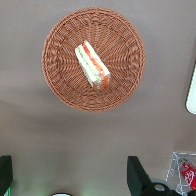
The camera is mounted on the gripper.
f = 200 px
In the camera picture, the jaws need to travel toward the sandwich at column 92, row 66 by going up.
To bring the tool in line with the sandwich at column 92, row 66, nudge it right.
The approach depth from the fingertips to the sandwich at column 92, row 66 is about 0.36 m.
